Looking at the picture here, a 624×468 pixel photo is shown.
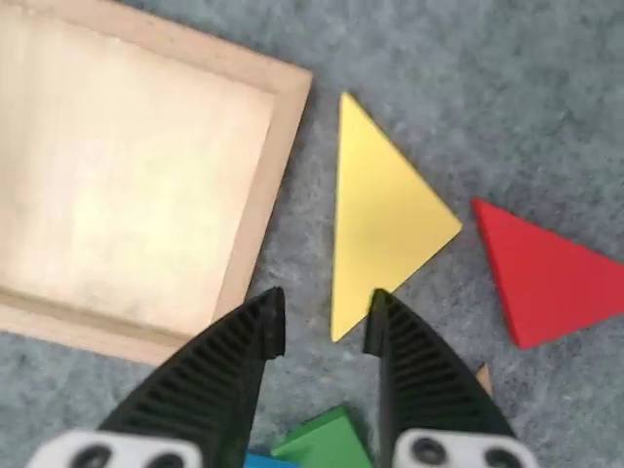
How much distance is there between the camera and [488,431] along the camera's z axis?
0.259 feet

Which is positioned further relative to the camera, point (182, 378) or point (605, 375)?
point (605, 375)

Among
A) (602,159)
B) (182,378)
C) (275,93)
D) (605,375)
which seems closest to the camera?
(182,378)

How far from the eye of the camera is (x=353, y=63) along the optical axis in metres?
0.163

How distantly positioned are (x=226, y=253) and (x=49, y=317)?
7.0cm

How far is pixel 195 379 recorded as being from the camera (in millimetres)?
90

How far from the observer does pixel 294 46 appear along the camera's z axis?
0.527 feet

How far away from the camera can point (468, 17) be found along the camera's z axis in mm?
162

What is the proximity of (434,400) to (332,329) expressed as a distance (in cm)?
9.7

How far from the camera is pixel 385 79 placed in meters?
0.165

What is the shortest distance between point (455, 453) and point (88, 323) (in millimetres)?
147

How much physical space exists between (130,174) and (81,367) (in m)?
0.084

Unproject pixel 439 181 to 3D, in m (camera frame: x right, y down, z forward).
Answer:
(0.052, -0.019, 0.175)

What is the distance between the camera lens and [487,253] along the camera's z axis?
0.599ft

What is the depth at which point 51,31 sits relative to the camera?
152 mm

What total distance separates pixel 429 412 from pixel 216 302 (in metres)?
0.112

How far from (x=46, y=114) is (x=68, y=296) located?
6.9cm

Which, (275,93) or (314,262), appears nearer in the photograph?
(275,93)

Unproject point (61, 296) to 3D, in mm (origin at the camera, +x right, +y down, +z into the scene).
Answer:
(-96, 27, 175)

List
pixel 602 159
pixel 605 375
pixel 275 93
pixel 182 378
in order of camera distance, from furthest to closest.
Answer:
pixel 605 375 → pixel 602 159 → pixel 275 93 → pixel 182 378

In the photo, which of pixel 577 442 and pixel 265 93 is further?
pixel 577 442

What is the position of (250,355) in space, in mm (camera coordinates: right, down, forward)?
(-13, 29, 101)

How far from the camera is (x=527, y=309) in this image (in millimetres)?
183
